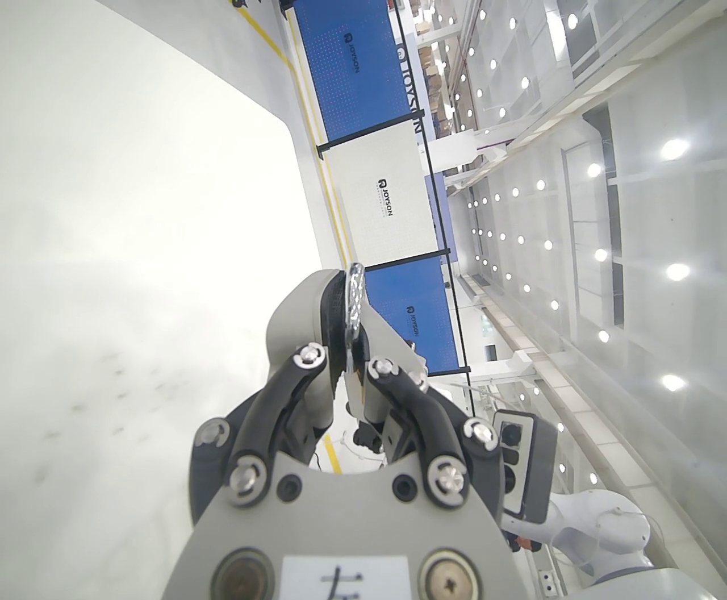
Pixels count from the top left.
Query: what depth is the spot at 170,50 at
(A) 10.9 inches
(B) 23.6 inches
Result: (A) 10.9 inches
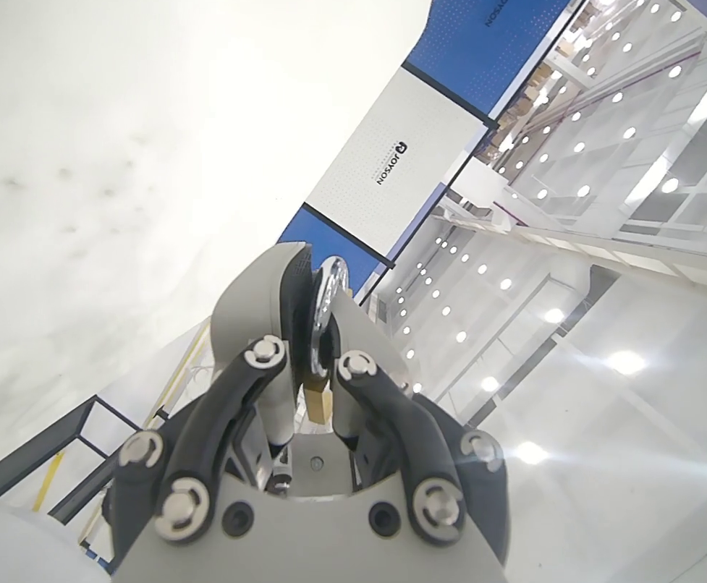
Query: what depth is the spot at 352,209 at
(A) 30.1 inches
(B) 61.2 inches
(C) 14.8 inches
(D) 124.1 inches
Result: (D) 124.1 inches
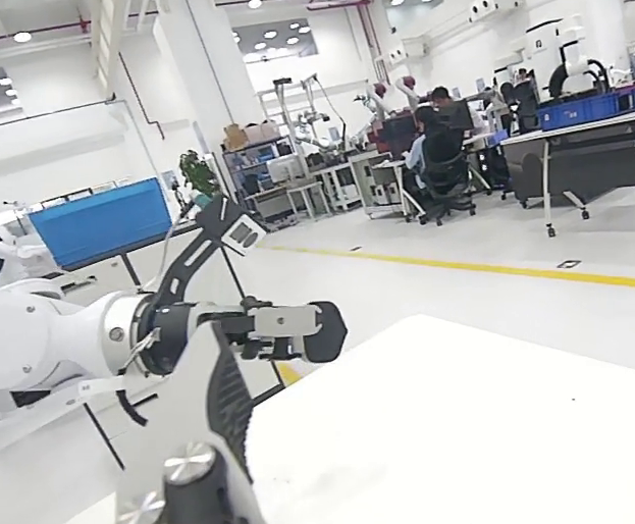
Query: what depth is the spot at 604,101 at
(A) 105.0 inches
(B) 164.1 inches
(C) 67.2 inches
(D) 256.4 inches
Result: (A) 105.0 inches
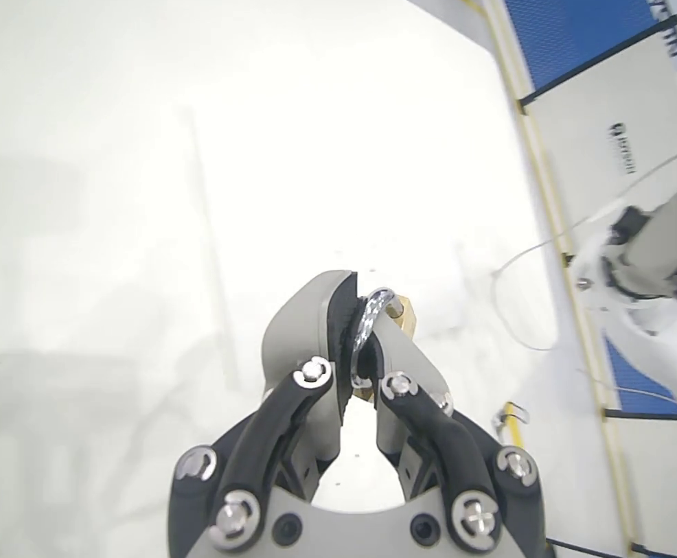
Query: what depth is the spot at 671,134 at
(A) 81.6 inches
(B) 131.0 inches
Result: (A) 81.6 inches
